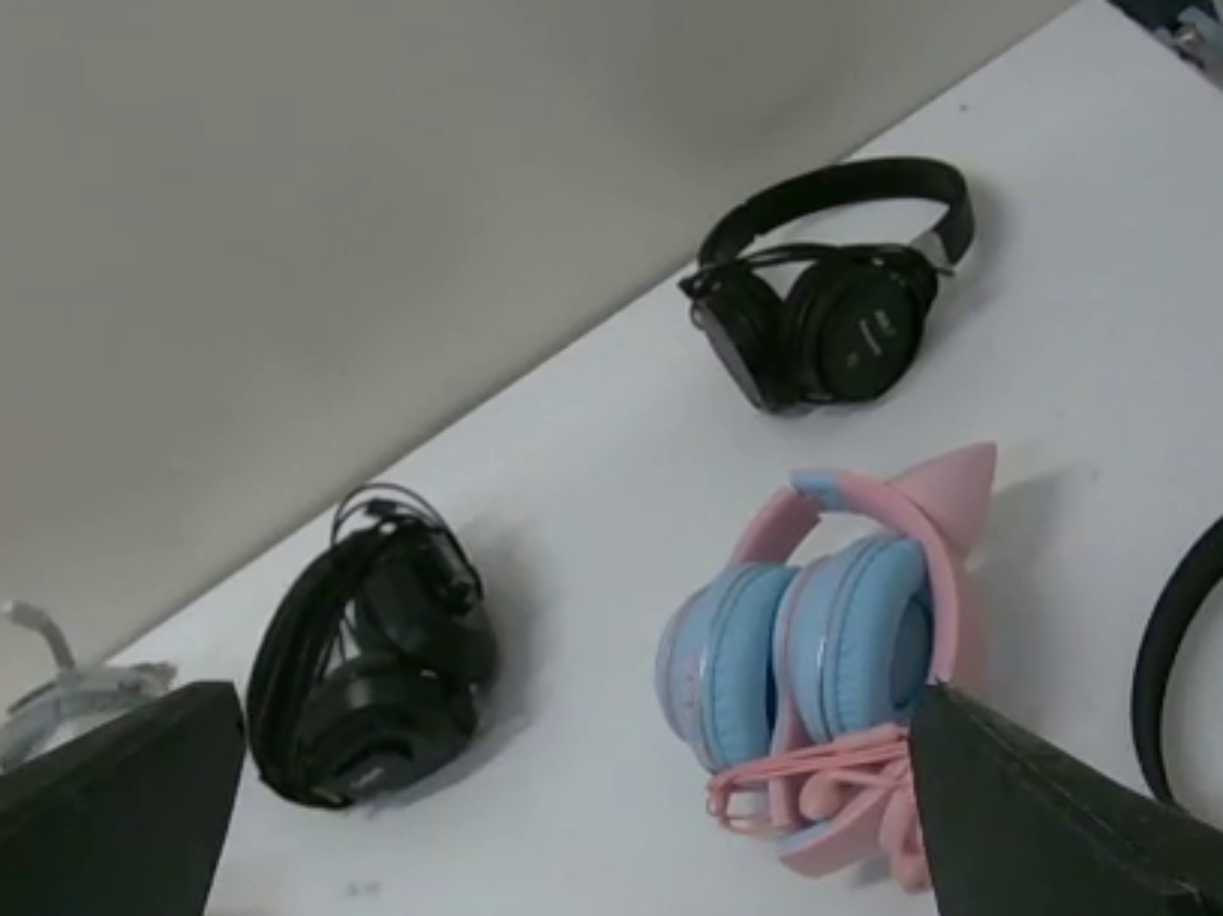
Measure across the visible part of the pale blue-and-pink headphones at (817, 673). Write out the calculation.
Actual span ≈ 16.2 cm
Opposite edges: (804, 871), (831, 473)
Apparent span = sqrt((831 - 804)^2 + (871 - 473)^2) = 399 px
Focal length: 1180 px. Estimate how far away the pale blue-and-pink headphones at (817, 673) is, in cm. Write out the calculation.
Distance from the camera = focal length * actual span / apparent span = 1180 * 16.2 / 399 = 47.9 cm
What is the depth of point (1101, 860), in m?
0.092
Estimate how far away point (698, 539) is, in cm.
60.2
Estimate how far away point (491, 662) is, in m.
0.612
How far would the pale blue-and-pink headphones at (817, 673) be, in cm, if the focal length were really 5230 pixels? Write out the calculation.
Distance from the camera = focal length * actual span / apparent span = 5230 * 16.2 / 399 = 212.3 cm
